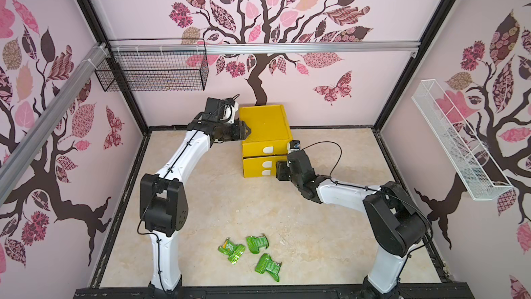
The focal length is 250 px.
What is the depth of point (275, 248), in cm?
86.1
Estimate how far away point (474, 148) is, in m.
0.74
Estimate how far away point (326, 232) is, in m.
0.90
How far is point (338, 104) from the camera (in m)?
1.18
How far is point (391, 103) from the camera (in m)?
1.13
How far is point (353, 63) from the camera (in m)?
1.02
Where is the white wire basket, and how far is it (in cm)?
(482, 176), 66.4 cm
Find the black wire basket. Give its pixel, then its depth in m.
(129, 65), 1.067 m
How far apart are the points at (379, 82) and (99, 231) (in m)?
1.31
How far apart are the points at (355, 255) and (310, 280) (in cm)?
18.7
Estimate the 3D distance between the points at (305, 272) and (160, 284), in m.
0.46
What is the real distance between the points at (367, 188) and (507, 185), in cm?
42.4
